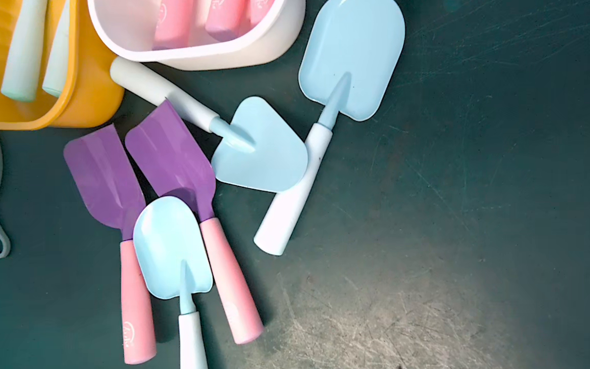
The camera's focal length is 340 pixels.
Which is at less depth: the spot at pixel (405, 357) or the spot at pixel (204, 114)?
the spot at pixel (405, 357)
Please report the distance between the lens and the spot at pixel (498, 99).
Its depth is about 24.5 centimeters.
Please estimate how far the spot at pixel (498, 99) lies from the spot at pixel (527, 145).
I get 3.7 centimeters.
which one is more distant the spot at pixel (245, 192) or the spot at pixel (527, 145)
Looks like the spot at pixel (245, 192).
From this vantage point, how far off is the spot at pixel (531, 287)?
Close to 23.1 centimeters.
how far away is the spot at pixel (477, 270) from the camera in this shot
Around 24.3 centimeters.
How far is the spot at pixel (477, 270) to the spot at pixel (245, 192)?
Straight line: 19.9 centimeters.
